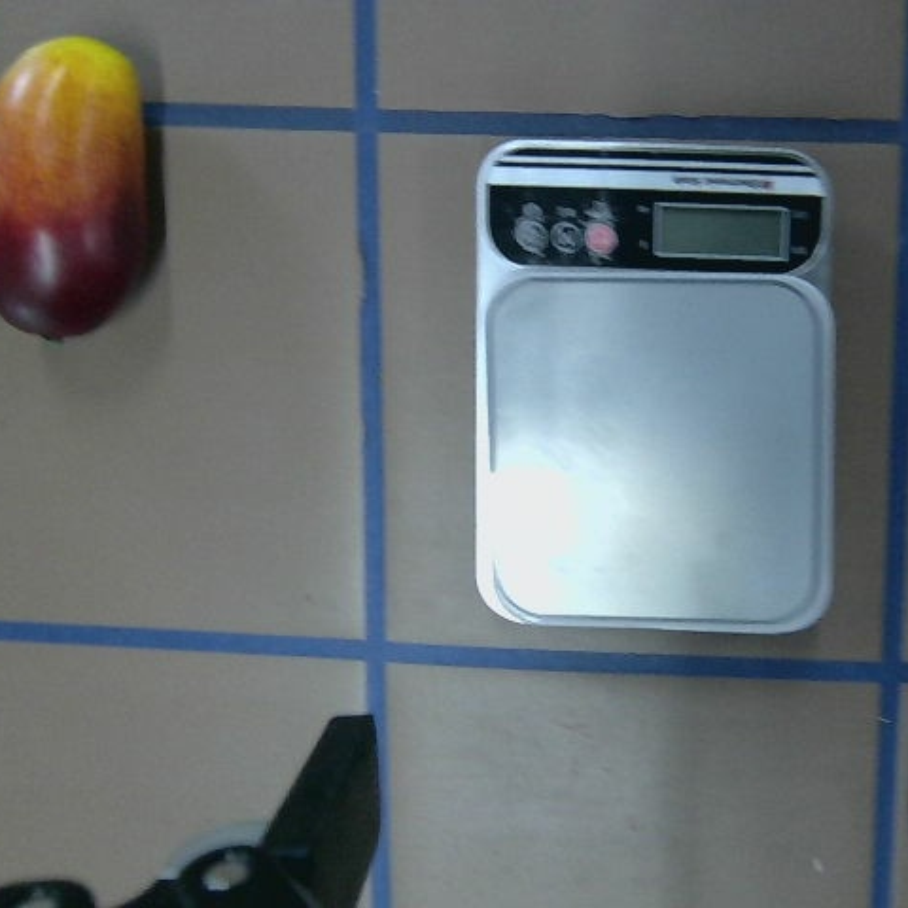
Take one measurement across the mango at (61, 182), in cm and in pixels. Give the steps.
Actual size ≈ 12.2 cm
Opposite edges: (61, 38), (61, 337)
Size in pixels = 337 − 38 = 299 px
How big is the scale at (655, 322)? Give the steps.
Actual size ≈ 20.3 cm
Opposite edges: (655, 144), (655, 627)
Size in pixels = 627 − 144 = 483 px
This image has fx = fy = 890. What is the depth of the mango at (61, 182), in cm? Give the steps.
Distance from the camera = focal length × actual size / size in pixels = 890 × 12.2 / 299 = 36.3 cm
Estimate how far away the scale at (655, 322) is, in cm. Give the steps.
Distance from the camera = focal length × actual size / size in pixels = 890 × 20.3 / 483 = 37.4 cm
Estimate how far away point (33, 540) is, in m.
0.417
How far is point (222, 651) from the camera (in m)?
0.423
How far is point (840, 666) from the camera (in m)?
0.418
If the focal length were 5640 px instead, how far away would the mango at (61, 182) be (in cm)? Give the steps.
Distance from the camera = focal length × actual size / size in pixels = 5640 × 12.2 / 299 = 230.1 cm
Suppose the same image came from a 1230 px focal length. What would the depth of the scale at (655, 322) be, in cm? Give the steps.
Distance from the camera = focal length × actual size / size in pixels = 1230 × 20.3 / 483 = 51.7 cm
